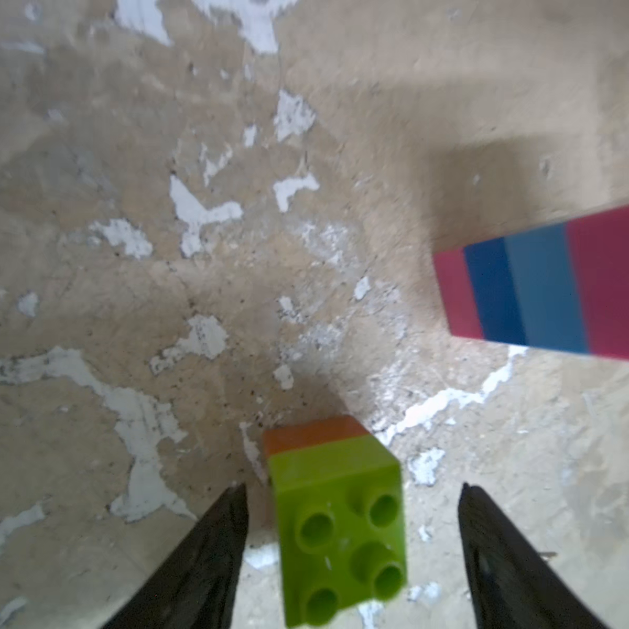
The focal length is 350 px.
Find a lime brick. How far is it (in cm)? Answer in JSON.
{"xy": [338, 494], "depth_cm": 8.4}
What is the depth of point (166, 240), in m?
0.11
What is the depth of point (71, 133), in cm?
9.8
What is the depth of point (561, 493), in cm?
16.0
